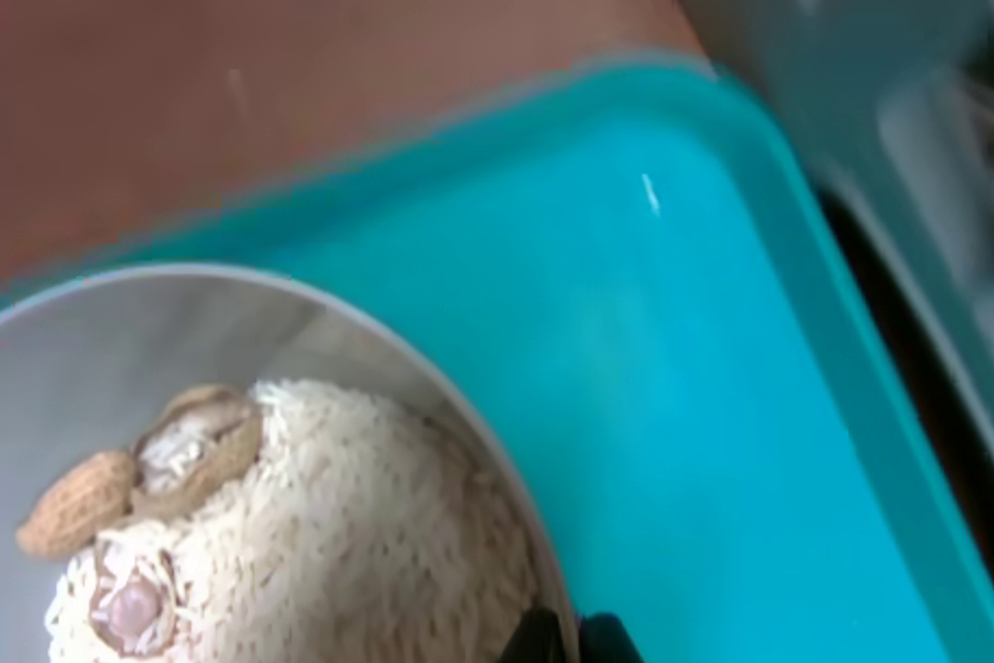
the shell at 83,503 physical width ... 1.0 cm
